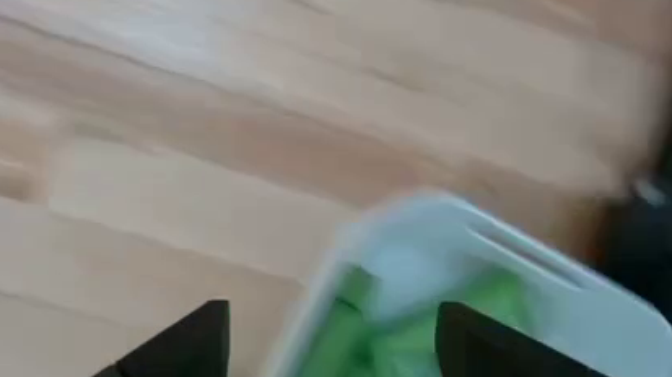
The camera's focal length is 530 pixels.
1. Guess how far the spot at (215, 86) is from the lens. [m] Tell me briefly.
Along the camera's viewing axis, the spot at (215, 86) is 0.249 meters out.
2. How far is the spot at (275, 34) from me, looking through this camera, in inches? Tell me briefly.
Looking through the camera, the spot at (275, 34) is about 10.1 inches away.
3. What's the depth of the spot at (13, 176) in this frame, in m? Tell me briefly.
In this image, the depth of the spot at (13, 176) is roughly 0.229 meters.
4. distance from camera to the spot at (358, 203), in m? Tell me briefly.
In camera coordinates, the spot at (358, 203) has a depth of 0.263 meters.
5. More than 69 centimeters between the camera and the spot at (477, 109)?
No.
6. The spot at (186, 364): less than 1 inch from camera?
No.
